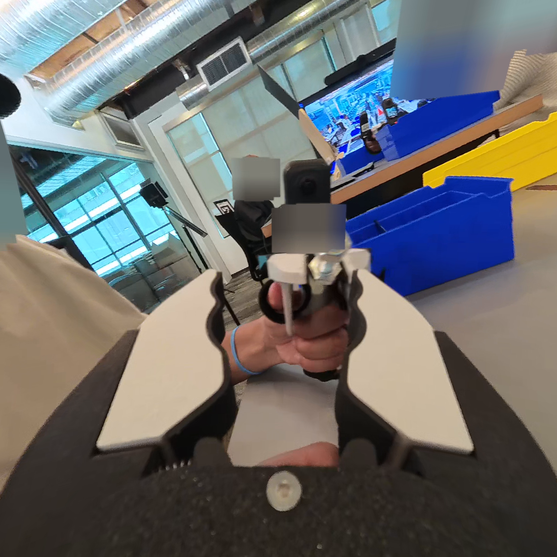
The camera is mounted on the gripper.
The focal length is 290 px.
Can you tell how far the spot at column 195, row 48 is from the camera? Approximately 398.0 cm.
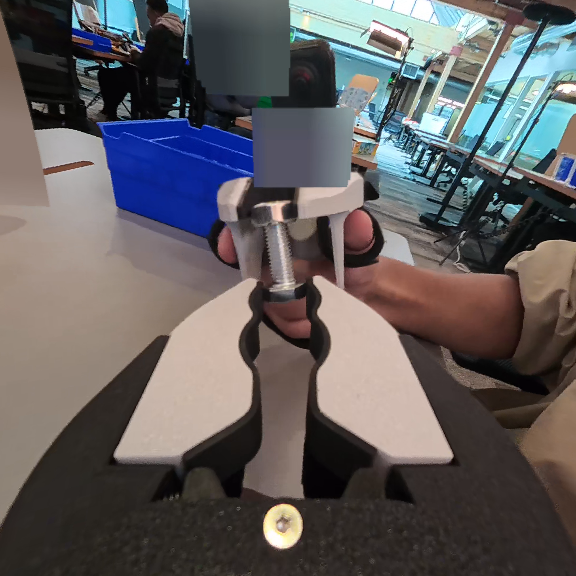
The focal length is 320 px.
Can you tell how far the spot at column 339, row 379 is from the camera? Approximately 7.8 cm.
